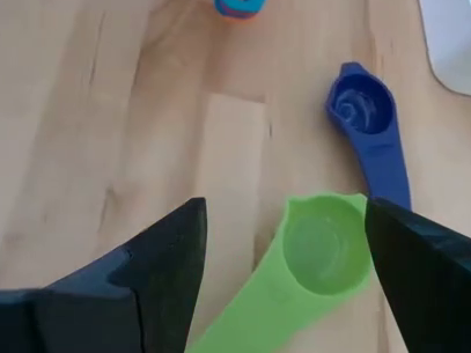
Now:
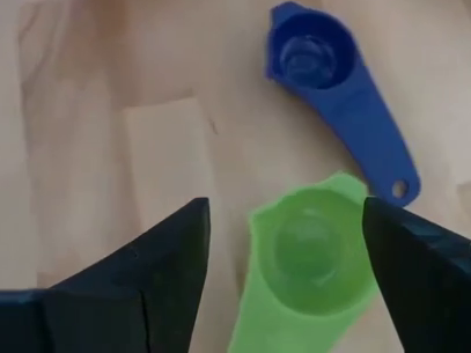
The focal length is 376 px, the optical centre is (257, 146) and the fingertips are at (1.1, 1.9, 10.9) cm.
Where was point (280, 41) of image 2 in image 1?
[341, 87]
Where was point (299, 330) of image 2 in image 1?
[298, 301]
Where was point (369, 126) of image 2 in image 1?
[388, 173]
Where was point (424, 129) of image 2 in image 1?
[425, 193]
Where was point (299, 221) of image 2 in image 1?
[316, 223]
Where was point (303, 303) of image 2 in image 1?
[305, 284]
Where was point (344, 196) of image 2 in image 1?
[358, 212]
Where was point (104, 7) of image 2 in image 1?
[216, 18]
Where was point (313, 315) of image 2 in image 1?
[312, 292]
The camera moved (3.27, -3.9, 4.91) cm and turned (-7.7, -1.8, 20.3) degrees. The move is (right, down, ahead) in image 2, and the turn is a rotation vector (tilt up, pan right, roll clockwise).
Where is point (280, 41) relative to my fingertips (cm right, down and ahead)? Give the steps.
In image 1: (341, 87)
Lens distortion: small
Corrected for the turn = (341, 87) rotated by (7.7, 1.8, -20.3) degrees = (321, 5)
Disparity in x = 321 − 280 = 41 px
Pixels from centre = 321 − 257 = 64 px
Depth = (focal length × move right − pixels from centre × move ahead) / disparity = (376 × 3.27 − 64 × 4.91) / 41 = (1229.52 − 314.24) / 41 = 915.28 / 41 = 22.3 cm
Right of the camera = (x − centre x) × depth / focal length = (280 − 257) × 22.3 / 376 = 1.4 cm
Down from the camera = (y − centre y) × depth / focal length = (41 − 146) × 22.3 / 376 = -6.2 cm
Offset = (right, down, depth) − fingertips = (1.4, -6.2, 22.3) − (1.1, 1.9, 10.9) = (0.3, -8.1, 11.4) cm
Between the fingers? no
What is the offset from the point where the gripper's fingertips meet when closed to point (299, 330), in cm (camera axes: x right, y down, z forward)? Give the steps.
In image 1: (298, 301)
Lens distortion: small
Corrected for the turn = (298, 301) rotated by (7.7, 1.8, -20.3) degrees = (349, 222)
Disparity in y = 222 − 330 = -108 px
Pixels from centre = 222 − 146 = 76 px
Depth = (focal length × move down − pixels from centre × move ahead) / disparity = (376 × (-3.9) − 76 × 4.91) / (-108) = (-1466.4 − 373.16) / (-108) = -1839.56 / (-108) = 17.0 cm
Right of the camera = (x − centre x) × depth / focal length = (299 − 257) × 17.0 / 376 = 1.9 cm
Down from the camera = (y − centre y) × depth / focal length = (330 − 146) × 17.0 / 376 = 8.3 cm
Offset = (right, down, depth) − fingertips = (1.9, 8.3, 17.0) − (1.1, 1.9, 10.9) = (0.8, 6.4, 6.1) cm
Between the fingers? no
